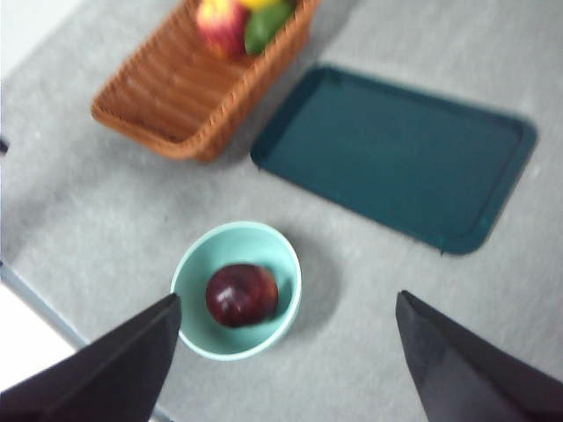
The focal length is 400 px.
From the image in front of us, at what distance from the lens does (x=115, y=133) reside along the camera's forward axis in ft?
1.810

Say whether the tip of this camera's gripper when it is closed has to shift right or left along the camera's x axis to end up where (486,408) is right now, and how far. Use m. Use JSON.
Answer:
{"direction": "right", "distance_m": 0.037}

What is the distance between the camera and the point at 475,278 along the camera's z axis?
34.3cm

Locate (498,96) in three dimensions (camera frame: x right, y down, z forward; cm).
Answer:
(21.8, -11.8, 41.5)

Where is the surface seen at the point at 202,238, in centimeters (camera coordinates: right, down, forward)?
(-8.2, 2.8, 37.8)

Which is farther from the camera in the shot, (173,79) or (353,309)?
(173,79)

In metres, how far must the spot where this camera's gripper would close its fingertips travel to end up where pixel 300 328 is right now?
0.256

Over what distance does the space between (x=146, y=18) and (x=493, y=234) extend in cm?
62.0

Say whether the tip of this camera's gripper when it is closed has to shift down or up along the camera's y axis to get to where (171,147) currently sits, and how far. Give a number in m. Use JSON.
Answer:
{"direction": "up", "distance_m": 0.097}

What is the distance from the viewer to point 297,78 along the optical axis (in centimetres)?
50.5

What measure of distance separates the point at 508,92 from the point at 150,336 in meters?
0.437

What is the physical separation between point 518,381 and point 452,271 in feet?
0.972

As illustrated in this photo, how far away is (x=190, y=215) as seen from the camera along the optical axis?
1.494 ft

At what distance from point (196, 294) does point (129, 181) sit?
0.203 meters

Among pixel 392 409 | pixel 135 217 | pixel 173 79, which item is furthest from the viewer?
pixel 173 79

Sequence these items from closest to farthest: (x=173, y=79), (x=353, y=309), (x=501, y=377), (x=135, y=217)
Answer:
(x=501, y=377)
(x=353, y=309)
(x=135, y=217)
(x=173, y=79)

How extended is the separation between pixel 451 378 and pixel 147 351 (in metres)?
0.072

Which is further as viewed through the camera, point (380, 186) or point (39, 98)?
point (39, 98)

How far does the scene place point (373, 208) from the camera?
1.287 ft

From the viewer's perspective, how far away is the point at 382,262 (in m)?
0.371

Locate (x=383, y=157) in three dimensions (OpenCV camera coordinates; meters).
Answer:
(0.100, -0.055, 0.415)

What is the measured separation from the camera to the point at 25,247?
500mm

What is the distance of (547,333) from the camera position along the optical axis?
1.018 feet

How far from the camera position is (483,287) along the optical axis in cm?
33.8

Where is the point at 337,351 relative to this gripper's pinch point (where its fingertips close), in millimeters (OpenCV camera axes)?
(42, 94, 224)

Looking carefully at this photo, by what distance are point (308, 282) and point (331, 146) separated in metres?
0.155

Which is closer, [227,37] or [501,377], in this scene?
[501,377]
